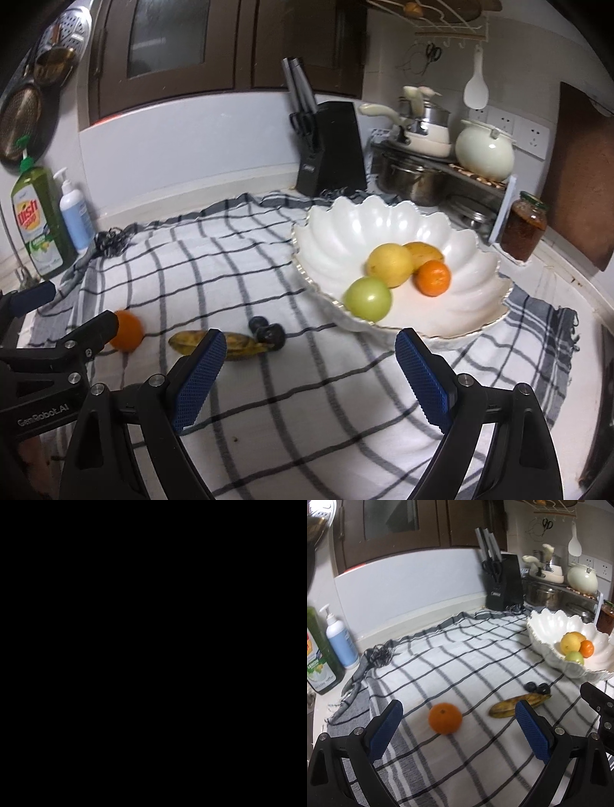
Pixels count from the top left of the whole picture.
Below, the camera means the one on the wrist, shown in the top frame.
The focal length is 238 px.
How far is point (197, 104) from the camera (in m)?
0.369
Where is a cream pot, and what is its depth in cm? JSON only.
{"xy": [485, 153], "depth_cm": 37.5}
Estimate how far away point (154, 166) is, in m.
0.395
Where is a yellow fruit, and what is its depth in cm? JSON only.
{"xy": [390, 265], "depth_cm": 26.3}
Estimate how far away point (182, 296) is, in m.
0.271
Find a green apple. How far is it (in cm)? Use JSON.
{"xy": [368, 299], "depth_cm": 22.5}
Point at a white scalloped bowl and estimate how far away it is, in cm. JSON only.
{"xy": [383, 227], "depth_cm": 37.3}
